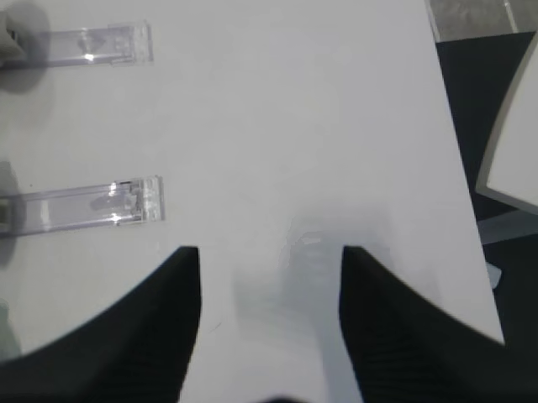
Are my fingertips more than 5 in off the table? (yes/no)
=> Yes.
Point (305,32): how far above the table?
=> 0.0 in.
